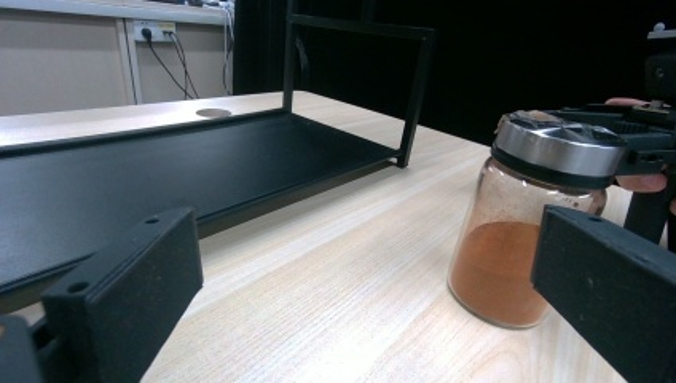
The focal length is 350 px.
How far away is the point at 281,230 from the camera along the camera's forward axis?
9.86 inches

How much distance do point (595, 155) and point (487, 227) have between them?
0.185ft

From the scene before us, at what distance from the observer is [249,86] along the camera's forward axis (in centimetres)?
148.2

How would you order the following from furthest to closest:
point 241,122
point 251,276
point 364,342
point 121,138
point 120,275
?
1. point 241,122
2. point 121,138
3. point 251,276
4. point 364,342
5. point 120,275

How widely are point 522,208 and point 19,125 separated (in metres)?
0.51

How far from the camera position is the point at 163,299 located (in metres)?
0.07

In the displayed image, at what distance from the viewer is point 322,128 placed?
1.439ft

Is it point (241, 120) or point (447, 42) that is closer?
point (241, 120)

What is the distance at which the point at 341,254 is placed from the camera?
0.758ft

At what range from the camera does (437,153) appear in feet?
1.44

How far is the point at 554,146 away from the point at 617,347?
0.335 feet

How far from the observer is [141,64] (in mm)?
1461

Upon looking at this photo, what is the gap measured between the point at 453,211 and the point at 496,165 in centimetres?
13.6

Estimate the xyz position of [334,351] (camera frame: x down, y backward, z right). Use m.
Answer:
(0.075, -0.163, -0.002)

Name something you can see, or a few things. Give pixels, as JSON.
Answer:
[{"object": "powder jar", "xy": [533, 222]}]

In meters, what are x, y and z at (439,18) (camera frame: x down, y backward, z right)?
(-0.530, -1.051, 0.308)

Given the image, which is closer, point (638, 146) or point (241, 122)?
point (638, 146)

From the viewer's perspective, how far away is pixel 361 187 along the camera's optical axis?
1.074 feet
